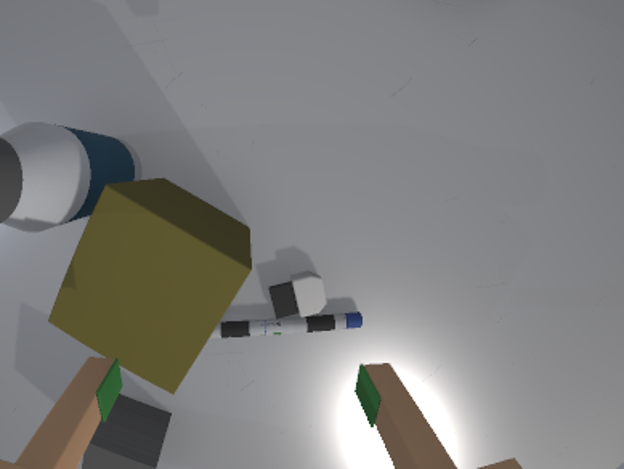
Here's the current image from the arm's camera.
Q: Pixel (397, 201) and the block @ (153, 278): distance?
A: Looks like 16.2 centimetres.
Q: depth from camera for the pen @ (287, 325)
A: 22.2 centimetres from the camera.
Q: Give the range difference of the plug @ (299, 296) relative to the bottle @ (29, 175).
A: About 12.6 centimetres.
Q: Depth estimate for the block @ (153, 278), please.
A: About 11.9 centimetres from the camera.
Q: Quick check: how far is the bottle @ (29, 175) from the pen @ (287, 325)?
A: 17.0 centimetres
Q: Depth of pixel (315, 175) from the viewer?
A: Close to 21.8 centimetres.
Q: So how far away from us is pixel (276, 98) in this picture?
A: 20.6 centimetres from the camera.
Q: Tell which is farther away: pixel (90, 180) or pixel (397, 201).
A: Looks like pixel (397, 201).
